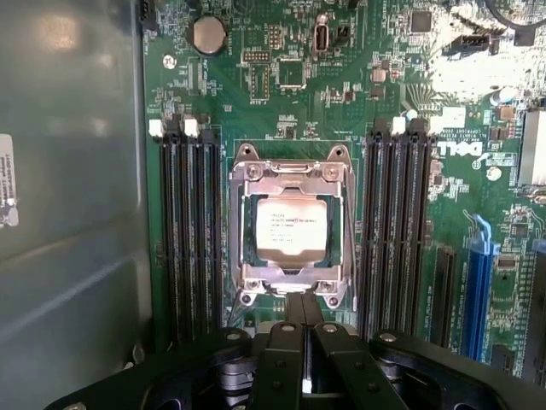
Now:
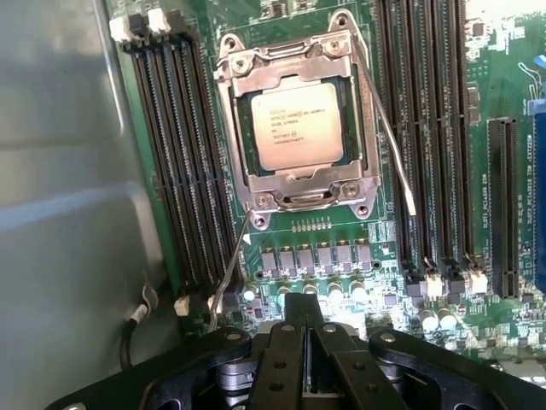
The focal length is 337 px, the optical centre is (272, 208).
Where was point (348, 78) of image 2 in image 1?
[338, 198]
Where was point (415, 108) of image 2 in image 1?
[386, 229]
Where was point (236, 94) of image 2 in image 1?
[245, 194]
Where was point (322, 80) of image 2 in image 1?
[317, 196]
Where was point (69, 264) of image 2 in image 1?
[85, 333]
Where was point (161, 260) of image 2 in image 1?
[150, 318]
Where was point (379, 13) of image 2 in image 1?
[368, 153]
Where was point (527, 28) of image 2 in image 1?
[471, 186]
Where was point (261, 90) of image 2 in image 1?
[267, 195]
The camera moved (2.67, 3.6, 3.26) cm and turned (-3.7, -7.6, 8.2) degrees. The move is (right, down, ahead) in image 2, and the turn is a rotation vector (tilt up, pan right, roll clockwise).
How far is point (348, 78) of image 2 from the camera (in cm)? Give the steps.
In image 1: (338, 198)
Lens distortion: small
Corrected for the turn = (338, 198) rotated by (3.7, 7.6, -8.2) degrees = (382, 162)
Shift in y = 162 − 78 = 84 px
Pixels from centre = 162 − 208 = -46 px
Depth = (focal length × move down − pixels from centre × move ahead) / shift = (337 × 3.6 − (-46) × 3.26) / 84 = (1213.2 − (-149.96)) / 84 = 1363.16 / 84 = 16.2 cm
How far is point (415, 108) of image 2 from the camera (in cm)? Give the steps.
In image 1: (386, 229)
Lens distortion: small
Corrected for the turn = (386, 229) rotated by (3.7, 7.6, -8.2) degrees = (439, 187)
Shift in y = 187 − 108 = 79 px
Pixels from centre = 187 − 208 = -21 px
Depth = (focal length × move down − pixels from centre × move ahead) / shift = (337 × 3.6 − (-21) × 3.26) / 79 = (1213.2 − (-68.46)) / 79 = 1281.66 / 79 = 16.2 cm
